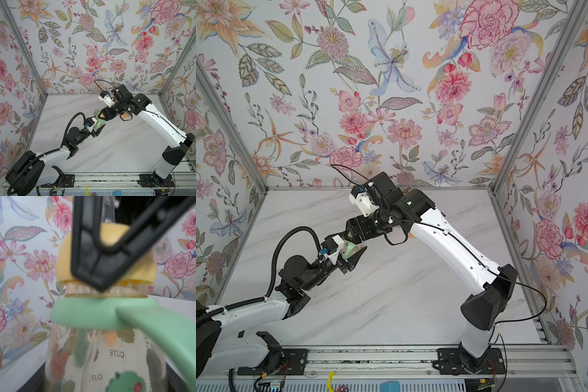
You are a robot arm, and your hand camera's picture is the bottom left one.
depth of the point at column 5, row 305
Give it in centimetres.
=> I'd say 46.8cm.
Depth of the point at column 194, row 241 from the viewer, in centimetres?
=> Depth: 48.8cm.
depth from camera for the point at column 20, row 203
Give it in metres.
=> Maybe 0.460m.
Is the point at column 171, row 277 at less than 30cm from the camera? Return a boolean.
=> False
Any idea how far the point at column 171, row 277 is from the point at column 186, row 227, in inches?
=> Best guess: 9.3in.
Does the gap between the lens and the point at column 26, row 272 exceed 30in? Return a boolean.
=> False
